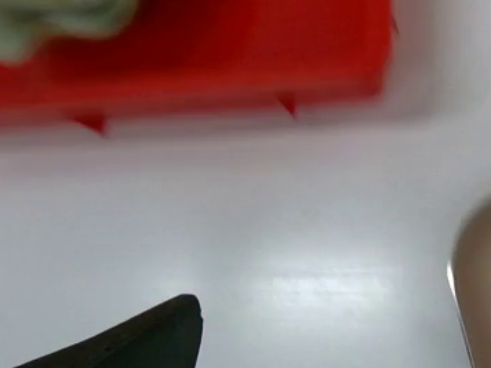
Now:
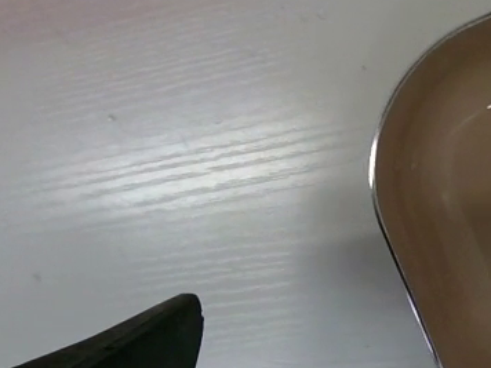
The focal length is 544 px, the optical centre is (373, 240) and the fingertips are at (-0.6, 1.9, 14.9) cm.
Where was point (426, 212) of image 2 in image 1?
[481, 298]
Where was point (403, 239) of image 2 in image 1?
[465, 312]
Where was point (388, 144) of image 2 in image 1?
[460, 253]
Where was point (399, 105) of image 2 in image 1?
[467, 231]
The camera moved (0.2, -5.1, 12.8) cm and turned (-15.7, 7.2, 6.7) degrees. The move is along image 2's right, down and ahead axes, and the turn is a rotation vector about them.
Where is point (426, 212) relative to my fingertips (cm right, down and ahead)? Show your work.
In image 1: (481, 298)
Lens distortion: small
With the camera's turn undone = (481, 298) rotated by (15.7, -7.2, -6.7) degrees = (409, 139)
Disparity in y = 139 − 212 = -73 px
Pixels from centre = 139 − 240 = -101 px
Depth = (focal length × move down − pixels from centre × move ahead) ÷ disparity = (544 × (-5.1) − (-101) × 12.8) ÷ (-73) = (-2774.4 − (-1292.8)) ÷ (-73) = -1481.6 ÷ (-73) = 20.3 cm
Right of the camera = (x − centre x) × depth ÷ focal length = (426 − 373) × 20.3 ÷ 544 = 2.0 cm
Down from the camera = (y − centre y) × depth ÷ focal length = (212 − 240) × 20.3 ÷ 544 = -1.0 cm
Offset = (right, down, depth) − fingertips = (2.0, -1.0, 20.3) − (-0.6, 1.9, 14.9) = (2.6, -2.9, 5.4) cm
Is that point where the fingertips would close? no
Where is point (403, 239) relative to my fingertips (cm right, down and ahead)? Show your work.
In image 1: (465, 312)
Lens distortion: small
With the camera's turn undone = (465, 312) rotated by (15.7, -7.2, -6.7) degrees = (395, 155)
Disparity in y = 155 − 239 = -84 px
Pixels from centre = 155 − 240 = -85 px
Depth = (focal length × move down − pixels from centre × move ahead) ÷ disparity = (544 × (-5.1) − (-85) × 12.8) ÷ (-84) = (-2774.4 − (-1088)) ÷ (-84) = -1686.4 ÷ (-84) = 20.1 cm
Right of the camera = (x − centre x) × depth ÷ focal length = (403 − 373) × 20.1 ÷ 544 = 1.1 cm
Down from the camera = (y − centre y) × depth ÷ focal length = (239 − 240) × 20.1 ÷ 544 = 0.0 cm
Offset = (right, down, depth) − fingertips = (1.1, 0.0, 20.1) − (-0.6, 1.9, 14.9) = (1.7, -1.9, 5.2) cm
Is that point where the fingertips would close? no
